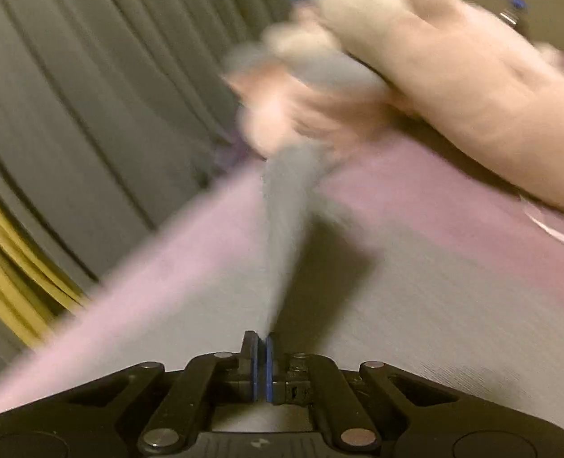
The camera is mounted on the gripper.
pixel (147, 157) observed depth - 40.6 in.
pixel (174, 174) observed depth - 43.7 in.
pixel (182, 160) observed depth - 44.2 in.
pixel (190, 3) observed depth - 38.9 in.
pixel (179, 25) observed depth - 38.9 in.
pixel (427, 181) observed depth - 12.4 in.
